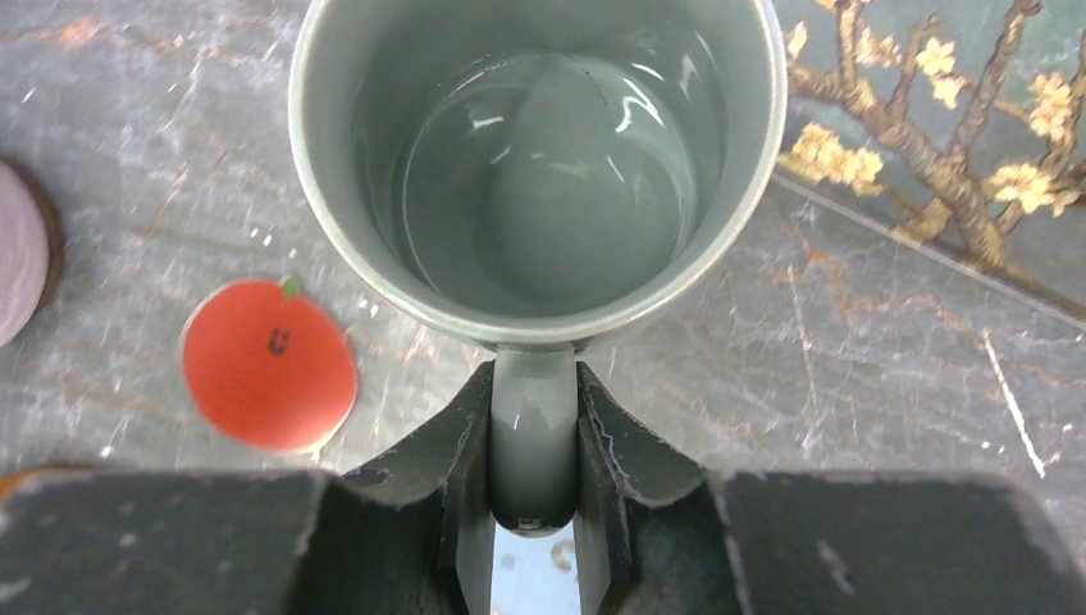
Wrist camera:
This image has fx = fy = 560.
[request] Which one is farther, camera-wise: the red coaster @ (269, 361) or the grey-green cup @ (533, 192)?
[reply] the red coaster
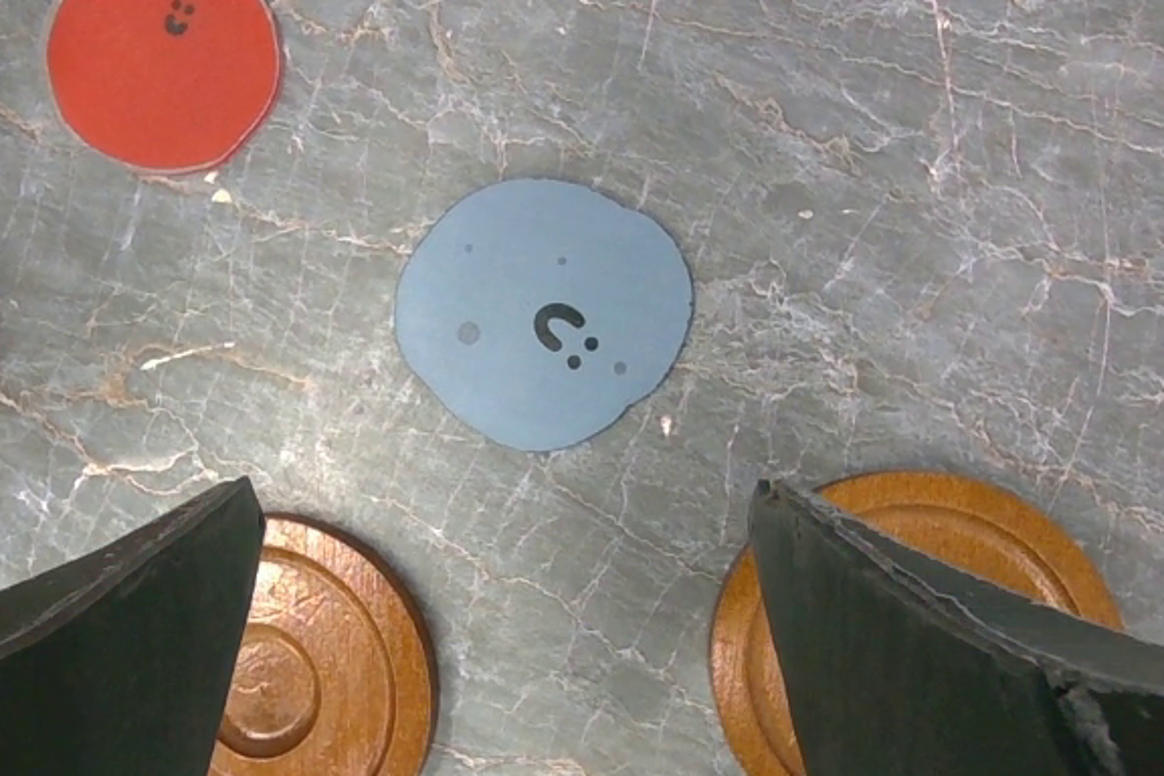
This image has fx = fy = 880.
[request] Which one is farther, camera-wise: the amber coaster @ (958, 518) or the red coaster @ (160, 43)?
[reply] the red coaster
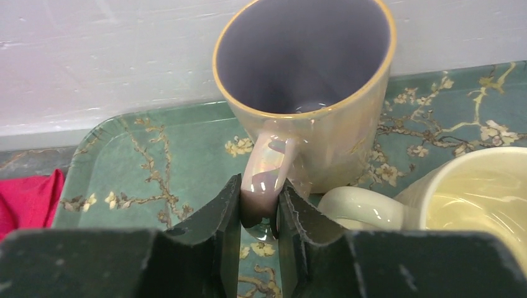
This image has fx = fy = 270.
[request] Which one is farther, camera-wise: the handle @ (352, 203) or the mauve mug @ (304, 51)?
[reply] the mauve mug
